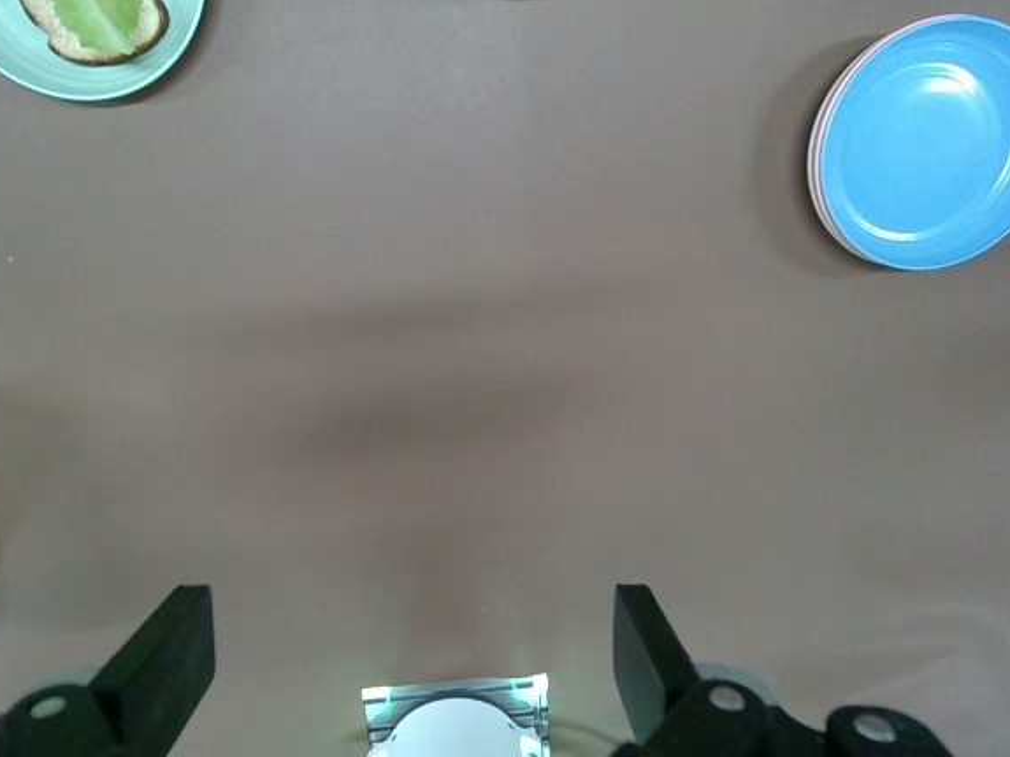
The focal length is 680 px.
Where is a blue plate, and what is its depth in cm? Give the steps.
Location: (916, 143)
Endpoints: (913, 25), (913, 269)
Apparent span = 269 − 25 = 244 px
Actual span ≈ 19.8 cm
Distance = focal length × actual span / apparent span = 680 × 19.8 / 244 = 55.2 cm
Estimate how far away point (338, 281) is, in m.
0.59
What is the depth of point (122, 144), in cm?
54.8
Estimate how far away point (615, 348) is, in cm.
61.7
